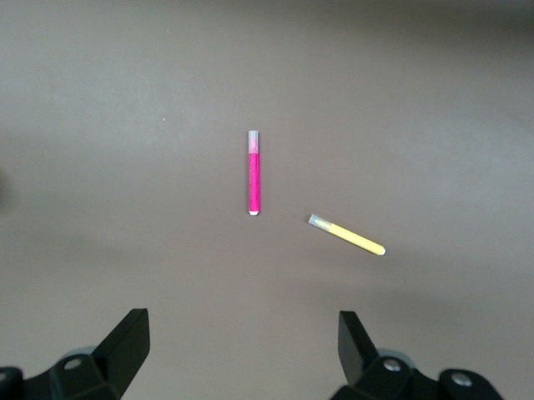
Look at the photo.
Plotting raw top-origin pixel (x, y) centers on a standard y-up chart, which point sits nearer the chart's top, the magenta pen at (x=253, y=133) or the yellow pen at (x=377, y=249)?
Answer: the yellow pen
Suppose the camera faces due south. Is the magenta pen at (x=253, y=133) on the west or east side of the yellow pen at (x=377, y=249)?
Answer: east
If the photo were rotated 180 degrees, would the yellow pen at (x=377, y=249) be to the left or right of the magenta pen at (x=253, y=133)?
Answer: left
